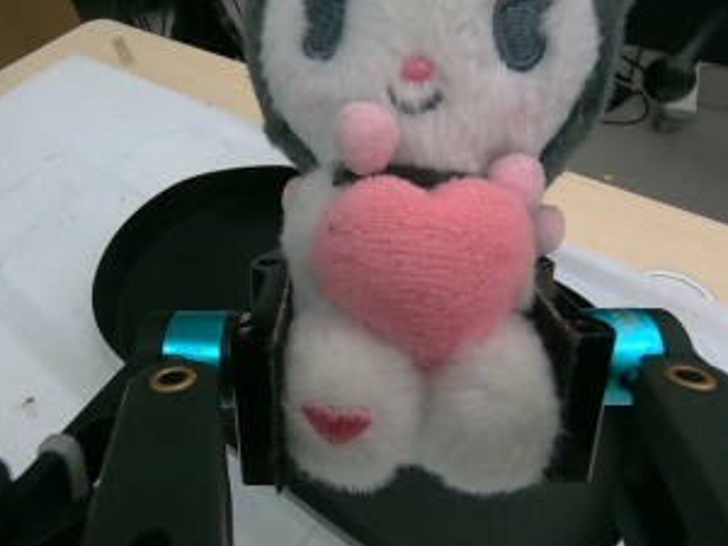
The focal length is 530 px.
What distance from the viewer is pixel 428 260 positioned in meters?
0.069

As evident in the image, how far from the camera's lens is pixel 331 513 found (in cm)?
21.0

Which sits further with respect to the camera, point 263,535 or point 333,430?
point 263,535

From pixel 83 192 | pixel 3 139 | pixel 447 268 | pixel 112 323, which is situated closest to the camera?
pixel 447 268

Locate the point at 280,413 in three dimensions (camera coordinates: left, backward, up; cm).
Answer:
(1.2, -7.8, -2.1)

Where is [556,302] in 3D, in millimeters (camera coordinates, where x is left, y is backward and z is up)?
(-31, -88, -5)

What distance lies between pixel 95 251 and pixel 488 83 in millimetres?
328

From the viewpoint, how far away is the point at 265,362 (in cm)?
7.5

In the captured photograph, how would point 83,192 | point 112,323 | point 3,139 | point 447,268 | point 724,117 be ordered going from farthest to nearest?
1. point 724,117
2. point 3,139
3. point 83,192
4. point 112,323
5. point 447,268

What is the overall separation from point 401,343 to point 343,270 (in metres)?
0.013

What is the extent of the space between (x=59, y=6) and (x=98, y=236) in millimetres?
1700

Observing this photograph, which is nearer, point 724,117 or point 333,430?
point 333,430

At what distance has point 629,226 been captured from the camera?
1.150ft

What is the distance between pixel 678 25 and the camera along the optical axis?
124 millimetres

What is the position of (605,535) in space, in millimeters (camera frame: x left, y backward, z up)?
(-99, -221, -108)

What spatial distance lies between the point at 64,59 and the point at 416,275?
56.7 cm

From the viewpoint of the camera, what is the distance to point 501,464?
75 mm

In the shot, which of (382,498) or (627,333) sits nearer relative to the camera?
(627,333)

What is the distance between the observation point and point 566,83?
7.5cm

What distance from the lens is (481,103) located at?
72 millimetres

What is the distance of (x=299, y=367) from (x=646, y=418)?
0.150 feet

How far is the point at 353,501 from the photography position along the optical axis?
0.766 feet
